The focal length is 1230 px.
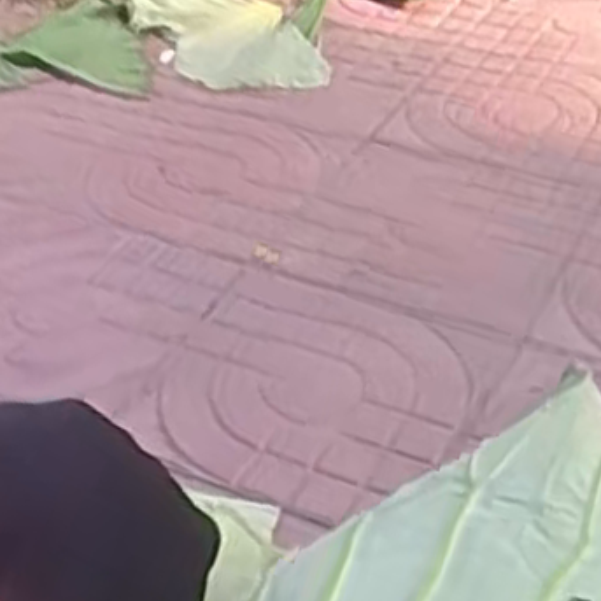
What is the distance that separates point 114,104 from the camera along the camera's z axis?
5.362 ft

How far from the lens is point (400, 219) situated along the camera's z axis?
139.0cm

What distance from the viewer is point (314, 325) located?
4.152 ft

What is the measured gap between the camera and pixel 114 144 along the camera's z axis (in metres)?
1.560

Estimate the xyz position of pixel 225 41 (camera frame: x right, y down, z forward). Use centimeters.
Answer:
(-10.9, -37.6, 176.4)

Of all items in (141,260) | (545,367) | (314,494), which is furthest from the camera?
(141,260)

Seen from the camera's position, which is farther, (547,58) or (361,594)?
(547,58)

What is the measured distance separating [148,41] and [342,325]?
2.268ft

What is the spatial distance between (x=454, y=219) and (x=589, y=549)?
0.826 meters

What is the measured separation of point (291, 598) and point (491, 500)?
4.64 inches

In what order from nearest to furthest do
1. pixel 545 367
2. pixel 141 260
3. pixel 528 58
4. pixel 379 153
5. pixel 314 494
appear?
pixel 314 494
pixel 545 367
pixel 141 260
pixel 379 153
pixel 528 58

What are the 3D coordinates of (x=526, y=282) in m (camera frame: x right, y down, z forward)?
(0.238, -0.019, 1.316)

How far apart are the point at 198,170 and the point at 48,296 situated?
0.937 ft

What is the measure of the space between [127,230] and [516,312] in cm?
44.7

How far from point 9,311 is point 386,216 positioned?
43.0 centimetres

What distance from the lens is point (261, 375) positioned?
1.199 metres

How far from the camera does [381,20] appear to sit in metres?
1.821

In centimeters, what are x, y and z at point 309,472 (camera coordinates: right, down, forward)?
(0.7, 15.0, 110.1)

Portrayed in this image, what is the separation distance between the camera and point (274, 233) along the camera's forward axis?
1.399 m

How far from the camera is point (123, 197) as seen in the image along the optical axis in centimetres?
146.1

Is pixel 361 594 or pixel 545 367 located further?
pixel 545 367

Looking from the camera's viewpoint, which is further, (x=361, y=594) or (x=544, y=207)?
(x=544, y=207)

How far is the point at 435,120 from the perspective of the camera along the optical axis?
5.288 feet
